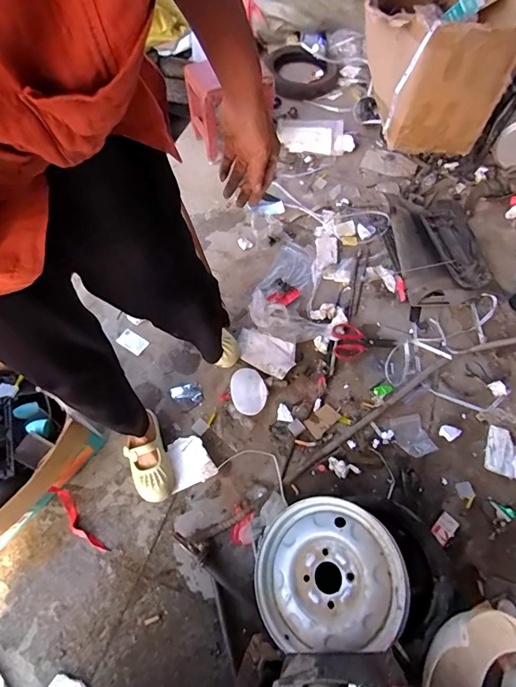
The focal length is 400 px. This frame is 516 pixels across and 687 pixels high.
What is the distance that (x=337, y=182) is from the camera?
152.0cm

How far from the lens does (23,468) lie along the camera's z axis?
84.5cm

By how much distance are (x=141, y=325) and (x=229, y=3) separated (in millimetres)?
943

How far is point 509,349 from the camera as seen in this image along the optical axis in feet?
4.030

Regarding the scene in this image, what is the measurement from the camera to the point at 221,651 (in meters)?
0.885

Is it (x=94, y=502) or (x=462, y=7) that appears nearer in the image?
(x=94, y=502)

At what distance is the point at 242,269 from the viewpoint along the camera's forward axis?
137.8cm

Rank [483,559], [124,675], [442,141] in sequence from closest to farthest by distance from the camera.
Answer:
[124,675] < [483,559] < [442,141]

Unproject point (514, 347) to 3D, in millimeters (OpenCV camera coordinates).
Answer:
(789, 12, 1230)

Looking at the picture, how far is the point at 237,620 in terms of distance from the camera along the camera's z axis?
904mm

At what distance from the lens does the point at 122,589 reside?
94.0cm

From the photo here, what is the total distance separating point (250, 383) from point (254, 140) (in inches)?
29.12

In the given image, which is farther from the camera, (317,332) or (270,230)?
(270,230)

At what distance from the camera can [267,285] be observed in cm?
131.8

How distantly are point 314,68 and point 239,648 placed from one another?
2.142 metres

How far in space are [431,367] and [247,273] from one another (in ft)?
2.164

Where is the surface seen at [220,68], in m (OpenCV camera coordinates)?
(-0.043, -0.311, 0.452)

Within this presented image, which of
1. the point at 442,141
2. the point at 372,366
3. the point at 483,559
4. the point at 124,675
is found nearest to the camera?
the point at 124,675

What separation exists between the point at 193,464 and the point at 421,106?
53.08 inches

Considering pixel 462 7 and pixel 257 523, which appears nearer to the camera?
pixel 257 523

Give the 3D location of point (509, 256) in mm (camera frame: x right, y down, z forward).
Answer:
(873, -300, 1387)

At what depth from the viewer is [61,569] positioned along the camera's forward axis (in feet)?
3.138

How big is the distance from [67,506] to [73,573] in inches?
6.13
